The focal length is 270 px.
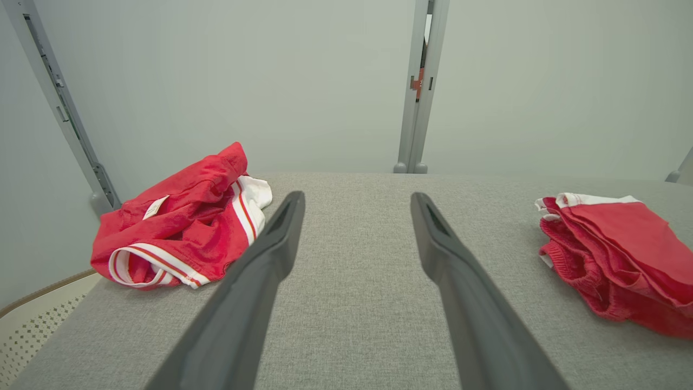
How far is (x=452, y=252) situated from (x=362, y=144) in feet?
2.46

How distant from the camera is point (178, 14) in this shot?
2.063 ft

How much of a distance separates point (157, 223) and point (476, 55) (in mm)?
787

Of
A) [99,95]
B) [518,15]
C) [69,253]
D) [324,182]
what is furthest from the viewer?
[99,95]

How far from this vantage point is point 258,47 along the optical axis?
674 mm

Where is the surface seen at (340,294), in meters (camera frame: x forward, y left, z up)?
(0.264, 0.007, -0.108)

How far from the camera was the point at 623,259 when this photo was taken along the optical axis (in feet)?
0.74

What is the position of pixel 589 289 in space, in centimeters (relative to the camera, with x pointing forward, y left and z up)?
(24.6, -23.4, -10.0)

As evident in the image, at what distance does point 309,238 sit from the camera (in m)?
0.33

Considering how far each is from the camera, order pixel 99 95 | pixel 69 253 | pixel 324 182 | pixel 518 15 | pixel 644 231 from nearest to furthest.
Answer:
pixel 644 231 → pixel 324 182 → pixel 69 253 → pixel 518 15 → pixel 99 95

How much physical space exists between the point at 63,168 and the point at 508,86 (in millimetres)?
1132

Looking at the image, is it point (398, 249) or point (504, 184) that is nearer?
point (398, 249)

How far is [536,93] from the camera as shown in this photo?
2.429 feet

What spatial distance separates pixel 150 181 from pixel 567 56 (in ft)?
4.25

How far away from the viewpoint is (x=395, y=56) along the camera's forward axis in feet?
2.27

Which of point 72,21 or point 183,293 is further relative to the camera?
point 72,21

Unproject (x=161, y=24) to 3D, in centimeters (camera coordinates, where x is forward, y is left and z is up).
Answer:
(63.9, 46.6, 40.5)

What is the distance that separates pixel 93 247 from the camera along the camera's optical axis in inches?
11.22

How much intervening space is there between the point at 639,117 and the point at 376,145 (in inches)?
32.41

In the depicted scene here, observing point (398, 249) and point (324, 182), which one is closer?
point (398, 249)

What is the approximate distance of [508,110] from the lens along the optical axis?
30.16 inches

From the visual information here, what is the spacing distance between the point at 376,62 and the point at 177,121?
594 mm

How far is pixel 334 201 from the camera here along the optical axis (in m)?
0.41
